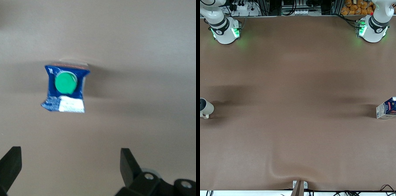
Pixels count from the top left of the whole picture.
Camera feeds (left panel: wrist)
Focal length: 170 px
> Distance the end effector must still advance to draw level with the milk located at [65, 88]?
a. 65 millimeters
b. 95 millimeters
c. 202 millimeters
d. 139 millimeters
b
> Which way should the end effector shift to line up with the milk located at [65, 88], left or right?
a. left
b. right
a
